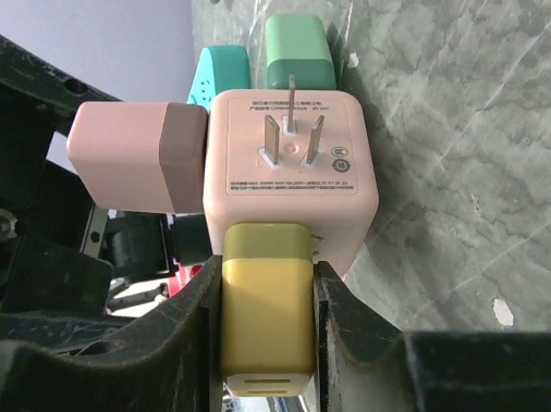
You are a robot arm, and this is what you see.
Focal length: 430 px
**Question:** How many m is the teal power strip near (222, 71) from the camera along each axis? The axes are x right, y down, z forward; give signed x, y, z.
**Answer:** (-0.054, -0.111, 0.332)

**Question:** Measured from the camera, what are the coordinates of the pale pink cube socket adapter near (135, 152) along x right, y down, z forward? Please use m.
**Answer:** (-0.053, -0.021, 0.144)

